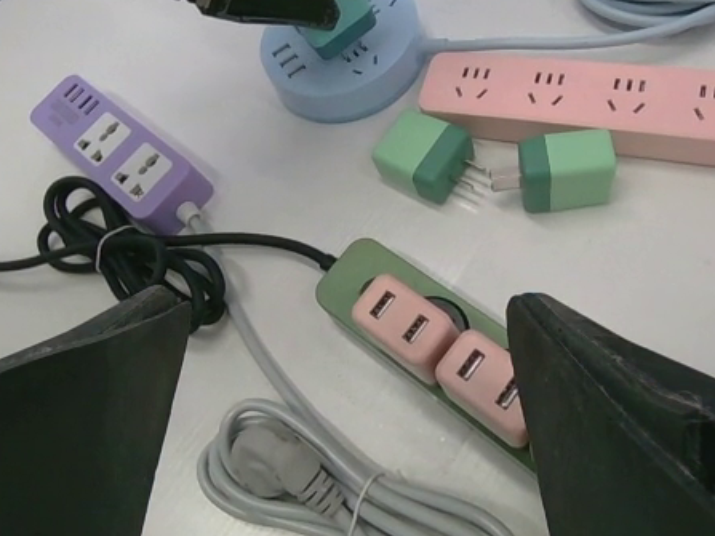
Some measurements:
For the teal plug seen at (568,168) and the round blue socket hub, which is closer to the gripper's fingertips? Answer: the teal plug
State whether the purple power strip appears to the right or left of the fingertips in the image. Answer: left
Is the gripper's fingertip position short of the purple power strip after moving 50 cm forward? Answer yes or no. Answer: no
